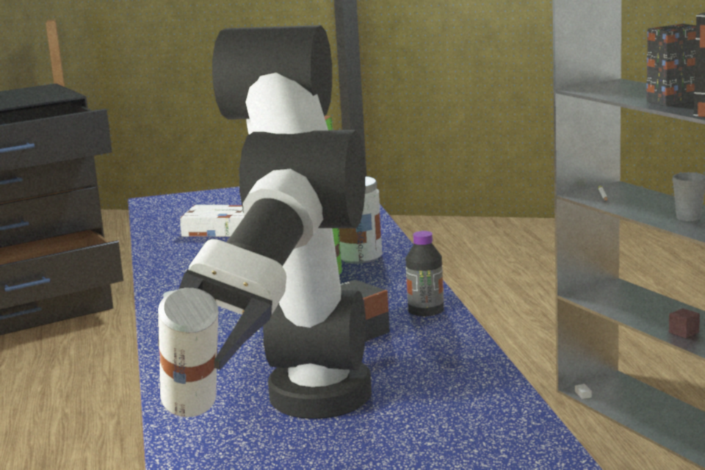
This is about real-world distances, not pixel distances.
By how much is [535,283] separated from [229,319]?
2021mm

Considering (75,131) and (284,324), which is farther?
(75,131)

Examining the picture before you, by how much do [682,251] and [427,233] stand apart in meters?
2.344

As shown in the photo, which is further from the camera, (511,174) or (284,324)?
(511,174)

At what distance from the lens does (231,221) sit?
233.4cm

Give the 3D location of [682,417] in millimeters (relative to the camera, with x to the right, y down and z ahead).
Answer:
(787, 435, 2818)

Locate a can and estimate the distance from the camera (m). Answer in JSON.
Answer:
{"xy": [188, 351], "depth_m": 1.064}

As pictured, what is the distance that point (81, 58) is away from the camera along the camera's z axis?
4746 millimetres

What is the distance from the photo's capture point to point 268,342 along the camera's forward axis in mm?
1542

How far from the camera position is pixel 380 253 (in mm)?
2155

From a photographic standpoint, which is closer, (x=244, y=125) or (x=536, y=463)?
(x=536, y=463)

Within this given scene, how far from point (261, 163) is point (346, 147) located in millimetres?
93

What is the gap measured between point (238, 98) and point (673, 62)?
4.697ft

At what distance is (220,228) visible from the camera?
92.26 inches

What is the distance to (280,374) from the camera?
63.27 inches

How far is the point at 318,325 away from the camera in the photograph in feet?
5.008

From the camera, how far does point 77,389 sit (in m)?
3.202

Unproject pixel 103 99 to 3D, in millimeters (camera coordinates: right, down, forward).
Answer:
(-1007, -547, 4777)
